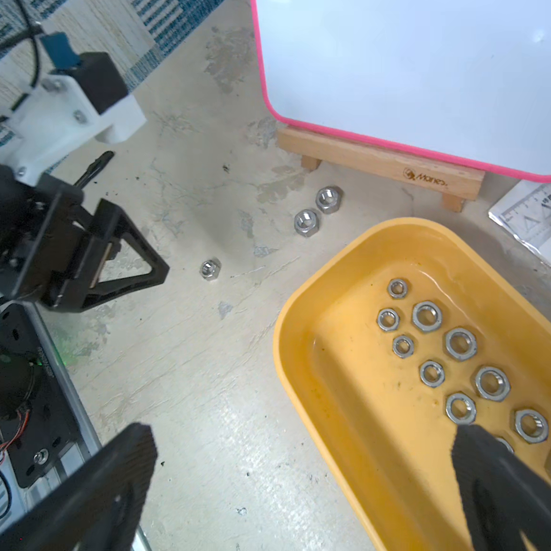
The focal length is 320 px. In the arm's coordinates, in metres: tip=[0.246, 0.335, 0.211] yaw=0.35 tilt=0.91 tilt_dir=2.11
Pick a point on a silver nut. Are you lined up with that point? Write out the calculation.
Silver nut: at (329, 197)
Going straight down, the gripper lands at: (359, 428)
Error right in the picture ≈ -0.018 m
Error up in the picture ≈ 0.216 m
Picture right, in the arm's axes = (cos(yaw), sin(yaw)) = (cos(0.35), sin(0.35)) = (0.939, 0.343)
Picture up, in the arm's axes = (-sin(yaw), cos(yaw)) = (-0.343, 0.939)
Move = error right * picture right + error up * picture up = -0.018 * (0.939, 0.343) + 0.216 * (-0.343, 0.939) = (-0.091, 0.197) m
Target = tip + move = (0.246, 0.335) + (-0.091, 0.197) = (0.155, 0.532) m
Distance to move = sqrt((-0.091)^2 + 0.197^2) = 0.217 m
Lined up (within 0.02 m)? 0.217 >= 0.02, so no
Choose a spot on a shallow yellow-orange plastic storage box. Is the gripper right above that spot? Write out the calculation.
Shallow yellow-orange plastic storage box: at (380, 427)
Going straight down, the gripper lands at: (359, 428)
Error right in the picture ≈ 0.017 m
Error up in the picture ≈ 0.001 m
Picture right, in the arm's axes = (cos(yaw), sin(yaw)) = (cos(0.35), sin(0.35)) = (0.939, 0.343)
Picture up, in the arm's axes = (-sin(yaw), cos(yaw)) = (-0.343, 0.939)
Move = error right * picture right + error up * picture up = 0.017 * (0.939, 0.343) + 0.001 * (-0.343, 0.939) = (0.016, 0.007) m
Target = tip + move = (0.246, 0.335) + (0.016, 0.007) = (0.262, 0.342) m
Distance to move = sqrt(0.016^2 + 0.007^2) = 0.017 m
Lined up (within 0.02 m)? 0.017 < 0.02, so yes
